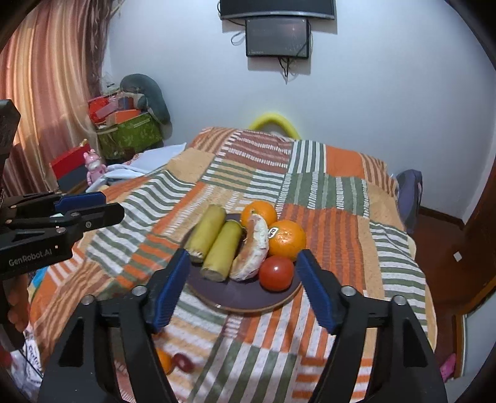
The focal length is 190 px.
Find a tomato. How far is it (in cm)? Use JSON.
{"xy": [276, 272], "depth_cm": 22.9}
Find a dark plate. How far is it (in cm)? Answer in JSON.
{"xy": [245, 297], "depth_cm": 23.1}
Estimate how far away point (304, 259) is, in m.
0.104
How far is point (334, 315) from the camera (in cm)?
6.2
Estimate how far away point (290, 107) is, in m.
1.131
